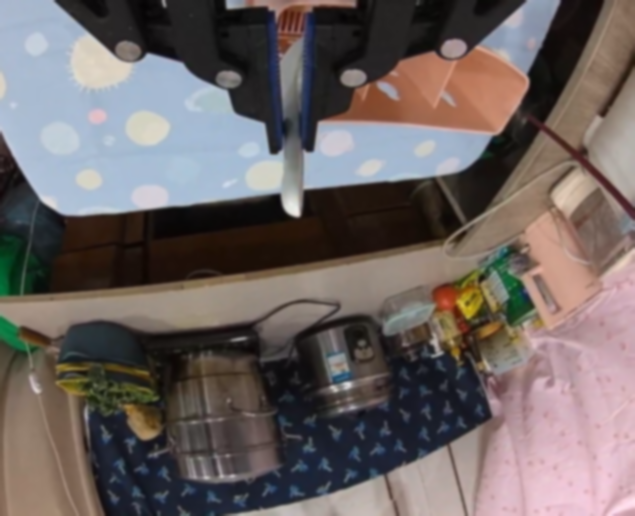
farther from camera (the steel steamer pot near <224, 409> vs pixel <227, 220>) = pixel <227, 220>
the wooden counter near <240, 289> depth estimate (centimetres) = 59.2
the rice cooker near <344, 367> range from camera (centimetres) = 81.8
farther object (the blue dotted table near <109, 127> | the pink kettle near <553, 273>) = pink kettle
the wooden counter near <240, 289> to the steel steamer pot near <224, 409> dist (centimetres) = 28.6
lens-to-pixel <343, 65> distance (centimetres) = 6.5
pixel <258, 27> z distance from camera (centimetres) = 5.3
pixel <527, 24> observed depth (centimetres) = 26.9
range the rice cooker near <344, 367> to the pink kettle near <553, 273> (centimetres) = 57.4
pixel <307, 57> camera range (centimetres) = 6.5
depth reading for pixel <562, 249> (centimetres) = 58.8
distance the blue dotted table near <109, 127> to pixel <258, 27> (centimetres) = 30.1
